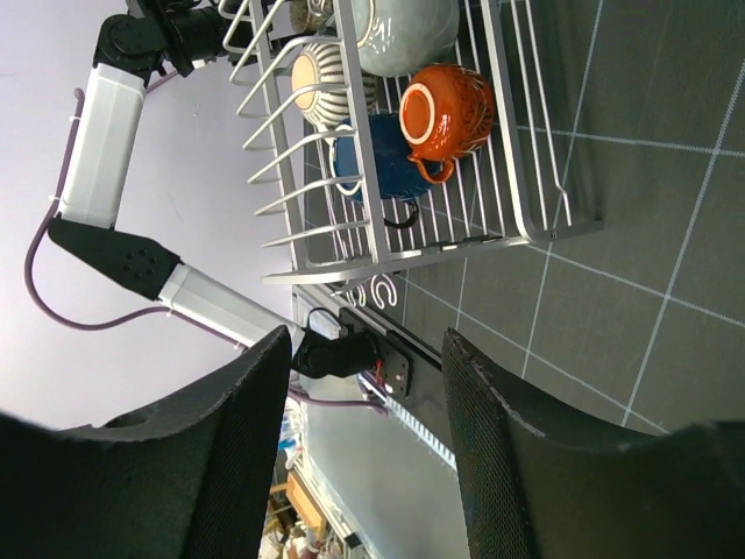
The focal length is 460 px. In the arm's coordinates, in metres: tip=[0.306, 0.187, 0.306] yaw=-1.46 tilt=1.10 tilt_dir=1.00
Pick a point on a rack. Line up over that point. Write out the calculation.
Rack: at (487, 218)
Going straight down, the gripper lands at: (737, 243)
Gap right in the image ≈ -0.224 m
Gap up in the image ≈ -0.011 m, ignoring height (the point only appears above the landing spot because of the viewpoint)
Image right, in the arm's axes = (cos(yaw), sin(yaw)) = (cos(-1.46), sin(-1.46)) = (0.111, -0.994)
Image up, in the arm's axes = (-sin(yaw), cos(yaw)) = (0.994, 0.111)
Move = gap right × image right + gap up × image up = -0.224 × (0.111, -0.994) + (-0.011) × (0.994, 0.111) = (-0.036, 0.221) m
New position = tip + move = (0.306, 0.187) + (-0.036, 0.221) = (0.270, 0.408) m
Distance to move = √((-0.036)² + 0.221²) = 0.224 m
Lined up to begin with (within 0.02 m)? 0.224 ≥ 0.02, so no
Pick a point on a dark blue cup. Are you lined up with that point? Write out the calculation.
Dark blue cup: at (402, 181)
Going straight down, the gripper lands at: (737, 243)
Gap right in the image ≈ -0.262 m
Gap up in the image ≈ 0.028 m
Image right, in the arm's axes = (cos(yaw), sin(yaw)) = (cos(-1.46), sin(-1.46)) = (0.111, -0.994)
Image up, in the arm's axes = (-sin(yaw), cos(yaw)) = (0.994, 0.111)
Move = gap right × image right + gap up × image up = -0.262 × (0.111, -0.994) + 0.028 × (0.994, 0.111) = (-0.001, 0.264) m
New position = tip + move = (0.306, 0.187) + (-0.001, 0.264) = (0.305, 0.451) m
Distance to move = √((-0.001)² + 0.264²) = 0.264 m
Lined up (within 0.02 m)? 0.264 ≥ 0.02, so no
